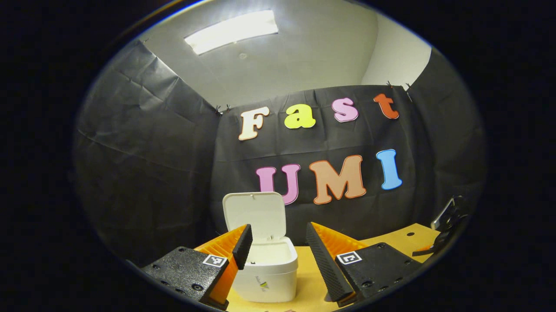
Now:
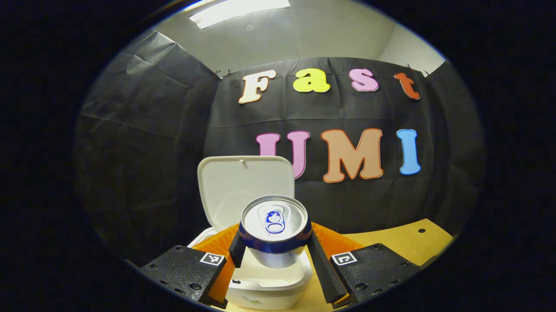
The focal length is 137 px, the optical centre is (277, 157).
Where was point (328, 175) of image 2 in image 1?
[317, 198]
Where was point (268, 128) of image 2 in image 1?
[265, 162]
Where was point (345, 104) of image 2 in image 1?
[329, 136]
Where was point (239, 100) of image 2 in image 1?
[239, 137]
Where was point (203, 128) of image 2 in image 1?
[210, 162]
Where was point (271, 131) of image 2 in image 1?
[268, 165]
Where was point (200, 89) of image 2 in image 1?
[205, 126]
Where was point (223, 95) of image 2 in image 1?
[224, 131]
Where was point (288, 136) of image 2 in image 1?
[282, 169]
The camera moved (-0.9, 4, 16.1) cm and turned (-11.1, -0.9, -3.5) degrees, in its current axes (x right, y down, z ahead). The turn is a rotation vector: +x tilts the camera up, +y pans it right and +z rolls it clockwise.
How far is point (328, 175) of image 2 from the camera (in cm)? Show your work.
In image 1: (317, 198)
Lens distortion: too large to triangulate
Estimated depth ≈ 67.0 cm
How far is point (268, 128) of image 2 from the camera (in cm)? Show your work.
In image 1: (265, 162)
Lens distortion: small
Corrected for the turn = (265, 162) rotated by (11.1, 0.9, 3.5) degrees = (268, 135)
Shift in y = 135 - 128 = 7 px, too small to triangulate
Estimated depth ≈ 78.1 cm
